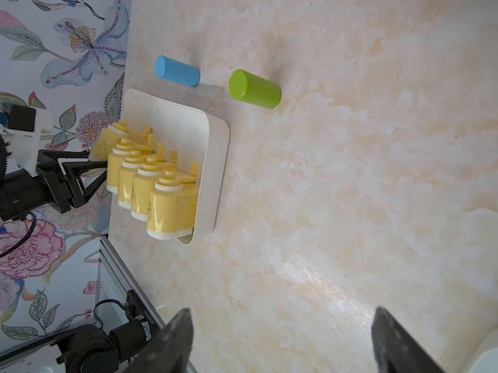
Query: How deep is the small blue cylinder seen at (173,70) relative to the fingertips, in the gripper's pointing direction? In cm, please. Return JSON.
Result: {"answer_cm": 32.5}
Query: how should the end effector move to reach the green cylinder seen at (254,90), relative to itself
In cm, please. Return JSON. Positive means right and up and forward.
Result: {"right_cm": -3.2, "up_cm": 5.5, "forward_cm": 21.4}
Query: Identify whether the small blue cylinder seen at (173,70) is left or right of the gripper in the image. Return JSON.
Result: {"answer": "left"}
